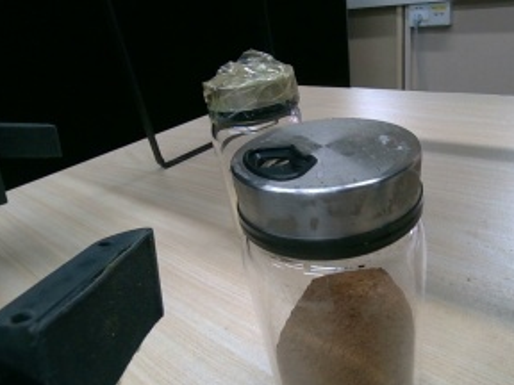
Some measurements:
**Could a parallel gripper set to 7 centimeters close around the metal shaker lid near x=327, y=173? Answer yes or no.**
yes

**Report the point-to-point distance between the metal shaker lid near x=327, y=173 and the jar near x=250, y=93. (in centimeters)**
13.6 centimeters

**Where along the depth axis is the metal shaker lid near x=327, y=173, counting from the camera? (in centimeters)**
9.7 centimeters

